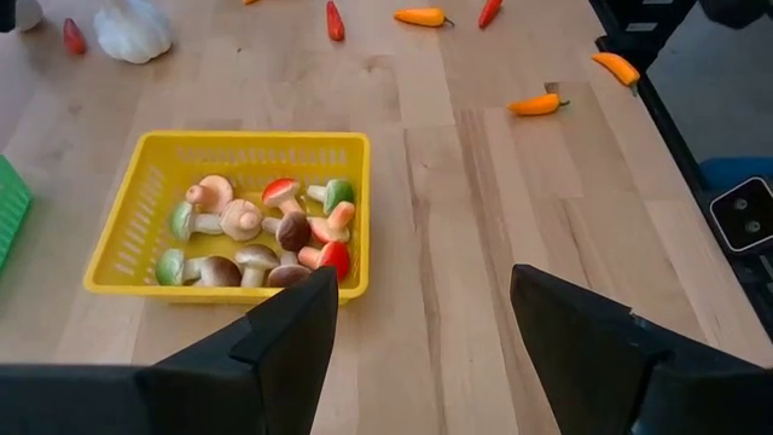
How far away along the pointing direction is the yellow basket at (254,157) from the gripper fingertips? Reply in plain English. 17.3 centimetres.
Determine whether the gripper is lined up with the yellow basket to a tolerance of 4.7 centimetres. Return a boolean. False
